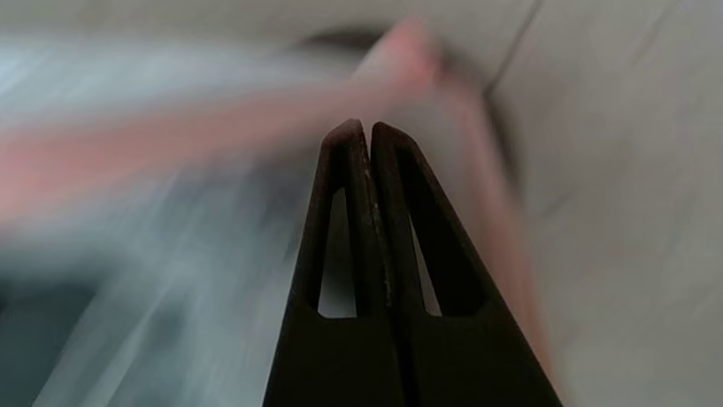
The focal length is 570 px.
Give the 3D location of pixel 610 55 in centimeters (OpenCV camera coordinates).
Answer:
(14.7, -8.9, 34.5)

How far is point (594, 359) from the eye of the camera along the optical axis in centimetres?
41.2

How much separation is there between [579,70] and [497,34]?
0.176 ft

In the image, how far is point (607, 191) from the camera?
37.1 centimetres

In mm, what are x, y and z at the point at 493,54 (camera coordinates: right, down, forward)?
(83, -95, 363)

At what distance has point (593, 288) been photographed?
0.396 meters

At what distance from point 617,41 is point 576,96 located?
3.9 cm

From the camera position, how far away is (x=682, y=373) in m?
0.398

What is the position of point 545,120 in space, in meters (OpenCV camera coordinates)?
(0.115, -0.053, 0.367)

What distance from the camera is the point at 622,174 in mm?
365

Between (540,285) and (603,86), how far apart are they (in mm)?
141

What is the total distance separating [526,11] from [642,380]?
0.258 meters

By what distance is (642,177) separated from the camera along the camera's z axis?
0.362 m

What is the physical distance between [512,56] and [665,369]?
232mm

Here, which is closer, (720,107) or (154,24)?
(720,107)

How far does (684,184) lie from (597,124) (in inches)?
2.43

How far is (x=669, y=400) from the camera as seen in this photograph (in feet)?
1.334

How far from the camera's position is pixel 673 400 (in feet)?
1.331

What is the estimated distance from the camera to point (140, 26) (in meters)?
0.431
